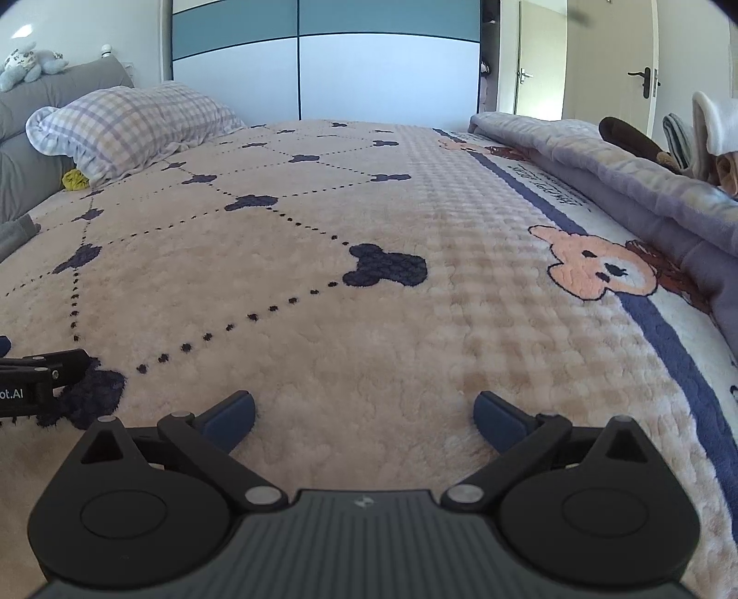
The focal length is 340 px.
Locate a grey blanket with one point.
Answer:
(622, 180)

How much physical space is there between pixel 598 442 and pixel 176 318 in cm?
21.4

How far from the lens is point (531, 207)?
371 millimetres

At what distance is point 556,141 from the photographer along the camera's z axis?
0.49 metres

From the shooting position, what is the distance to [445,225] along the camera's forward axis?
0.30 meters

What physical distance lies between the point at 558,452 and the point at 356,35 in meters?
1.78

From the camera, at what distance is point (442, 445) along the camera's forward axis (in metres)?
0.12

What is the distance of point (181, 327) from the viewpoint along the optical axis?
183 millimetres

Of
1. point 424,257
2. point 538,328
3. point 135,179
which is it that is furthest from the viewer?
point 135,179

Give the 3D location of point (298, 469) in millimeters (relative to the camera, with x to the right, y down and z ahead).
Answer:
(-24, 59, 117)

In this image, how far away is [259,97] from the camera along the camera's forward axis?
1433mm

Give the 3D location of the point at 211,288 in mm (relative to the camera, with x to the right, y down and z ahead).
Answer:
(-102, -16, 216)

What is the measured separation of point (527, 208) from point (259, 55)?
1.65 m

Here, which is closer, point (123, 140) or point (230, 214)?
point (230, 214)

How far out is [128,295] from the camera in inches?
8.12

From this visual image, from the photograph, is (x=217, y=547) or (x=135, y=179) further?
(x=135, y=179)

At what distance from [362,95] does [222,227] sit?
147.7 centimetres

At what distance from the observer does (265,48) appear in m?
1.28
